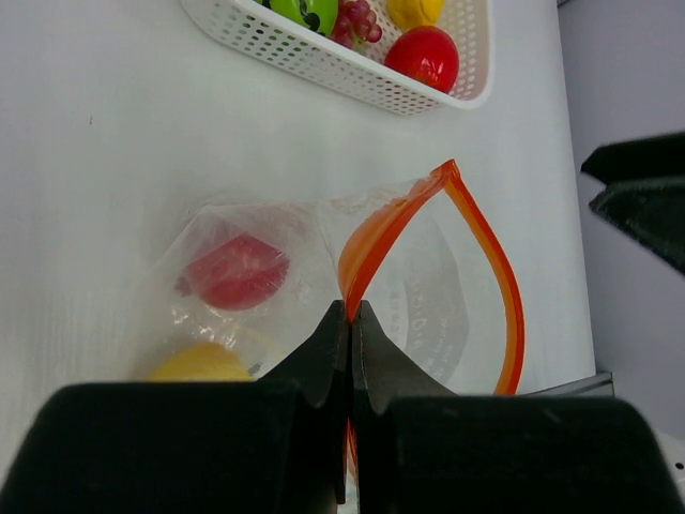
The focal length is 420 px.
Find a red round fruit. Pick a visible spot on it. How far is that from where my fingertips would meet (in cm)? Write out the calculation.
Where the fingertips would meet: pixel (350, 311), depth ≈ 14.9 cm
Red round fruit: pixel (424, 54), depth ≈ 43.3 cm
Ahead = object depth − fingertip depth = 43.3 − 14.9 = 28.4 cm
Right of the fingertips ≈ 7.9 cm
Down from the fingertips ≈ -23.1 cm
Straight-line distance = √(ahead² + right² + down²) = √(28.4² + 7.9² + (-23.1)²) = 37.5 cm
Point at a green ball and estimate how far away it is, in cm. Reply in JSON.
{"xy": [317, 15], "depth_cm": 34.1}
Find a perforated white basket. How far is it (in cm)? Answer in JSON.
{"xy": [239, 24], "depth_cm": 32.6}
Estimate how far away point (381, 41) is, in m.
0.486
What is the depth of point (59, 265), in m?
0.281
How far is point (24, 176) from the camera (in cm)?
27.5
